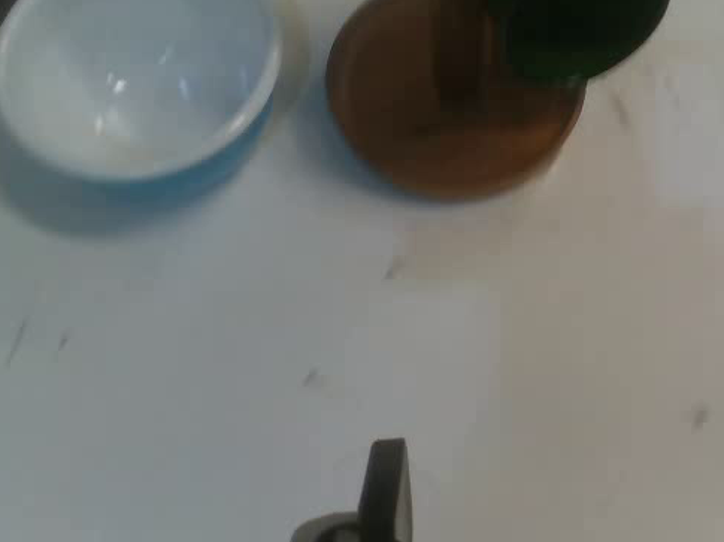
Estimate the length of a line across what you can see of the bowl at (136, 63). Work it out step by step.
Actual span ~ 14.6 cm
Opposite edges: (0, 109), (273, 18)
Span in the image = sqrt((273 - 0)**2 + (109 - 18)**2) = 288 px
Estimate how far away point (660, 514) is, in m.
0.45
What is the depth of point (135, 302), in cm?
48.5
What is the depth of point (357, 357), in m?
0.47
